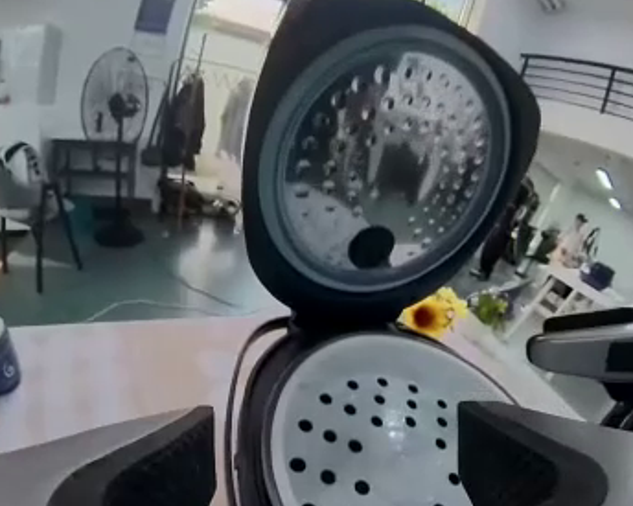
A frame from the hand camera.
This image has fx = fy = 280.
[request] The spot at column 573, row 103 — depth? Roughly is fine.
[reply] Approx. 288 centimeters
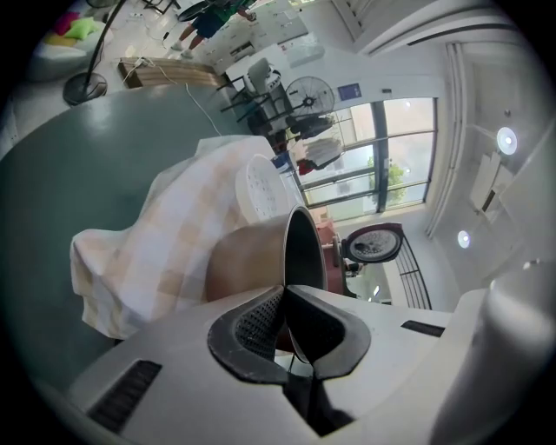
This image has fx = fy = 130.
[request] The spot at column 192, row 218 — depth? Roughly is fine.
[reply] Approx. 18 centimeters
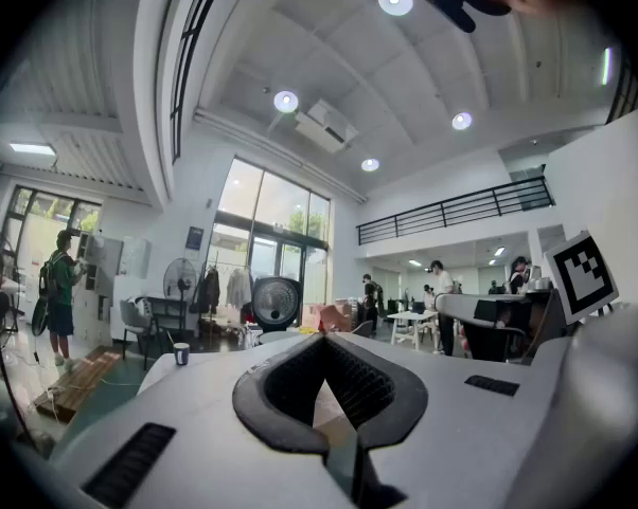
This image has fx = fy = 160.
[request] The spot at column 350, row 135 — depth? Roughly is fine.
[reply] Approx. 371 centimeters
